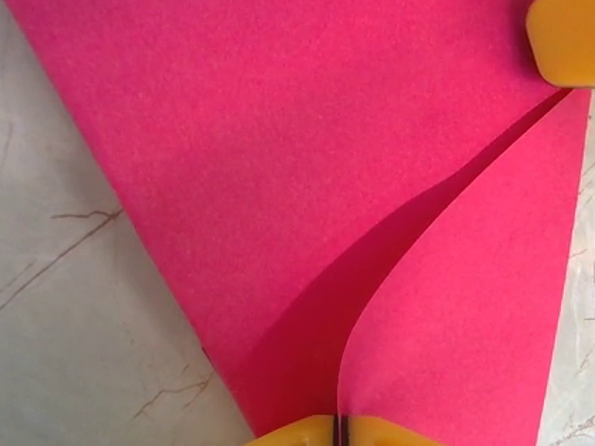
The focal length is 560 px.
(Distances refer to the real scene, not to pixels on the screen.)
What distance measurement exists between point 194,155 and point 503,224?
0.193 feet

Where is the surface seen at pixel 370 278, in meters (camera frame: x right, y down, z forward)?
(0.013, 0.010, 0.095)

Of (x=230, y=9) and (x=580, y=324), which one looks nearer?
(x=230, y=9)

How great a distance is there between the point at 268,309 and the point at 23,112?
45mm

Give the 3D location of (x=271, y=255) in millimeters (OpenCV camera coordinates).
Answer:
(-4, 5, 89)

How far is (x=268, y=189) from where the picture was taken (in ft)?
0.292

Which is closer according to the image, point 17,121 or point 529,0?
point 17,121

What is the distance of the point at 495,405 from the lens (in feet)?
0.337

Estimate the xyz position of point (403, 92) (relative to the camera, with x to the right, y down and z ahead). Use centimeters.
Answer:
(1.9, -2.3, 9.7)

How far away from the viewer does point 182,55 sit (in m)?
0.084

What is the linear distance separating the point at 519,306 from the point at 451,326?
1.6cm

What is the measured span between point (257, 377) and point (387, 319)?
2.4 cm

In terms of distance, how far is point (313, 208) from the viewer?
91 mm

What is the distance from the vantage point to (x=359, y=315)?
0.308 ft

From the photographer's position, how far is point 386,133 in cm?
9.6

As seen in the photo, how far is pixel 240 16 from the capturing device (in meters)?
0.087

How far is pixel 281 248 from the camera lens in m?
0.090

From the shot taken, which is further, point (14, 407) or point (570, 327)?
point (570, 327)

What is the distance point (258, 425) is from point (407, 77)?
0.209ft

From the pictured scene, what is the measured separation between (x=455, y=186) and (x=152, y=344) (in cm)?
5.9

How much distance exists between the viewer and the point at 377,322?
0.095m
